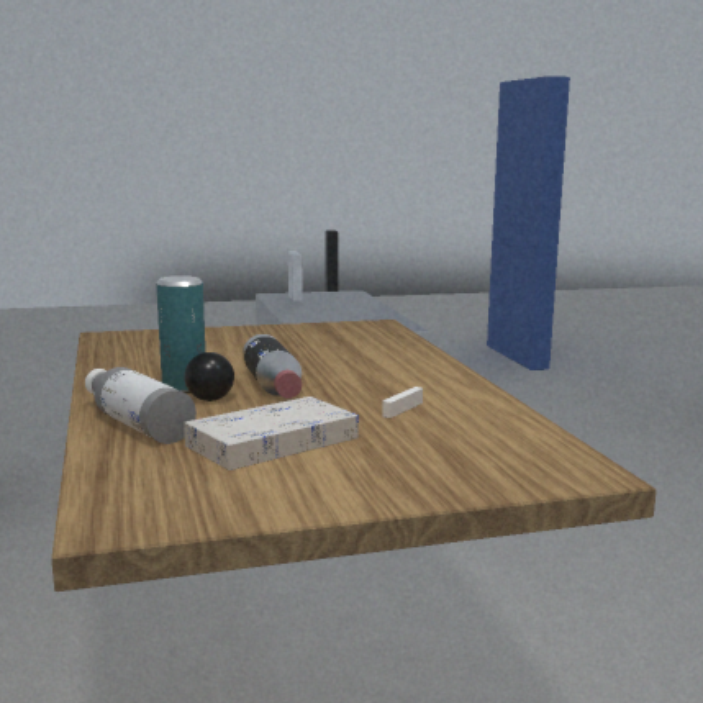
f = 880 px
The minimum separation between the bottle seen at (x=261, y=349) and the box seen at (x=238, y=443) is 4.6 cm.
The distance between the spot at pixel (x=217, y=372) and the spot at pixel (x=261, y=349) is 8.7 cm.
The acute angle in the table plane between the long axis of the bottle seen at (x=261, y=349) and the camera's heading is 17°.
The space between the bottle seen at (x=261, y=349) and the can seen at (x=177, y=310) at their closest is 5.2 cm.
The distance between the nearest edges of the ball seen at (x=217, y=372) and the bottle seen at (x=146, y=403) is 5.1 cm.
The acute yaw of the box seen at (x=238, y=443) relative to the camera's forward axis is 52°.
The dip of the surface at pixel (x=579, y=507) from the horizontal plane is 89°.
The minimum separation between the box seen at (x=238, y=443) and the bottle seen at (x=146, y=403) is 1.6 cm.
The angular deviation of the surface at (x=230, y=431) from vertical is 90°.
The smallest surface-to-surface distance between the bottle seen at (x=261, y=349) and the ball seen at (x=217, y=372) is 2.7 cm.
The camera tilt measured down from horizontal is 13°.
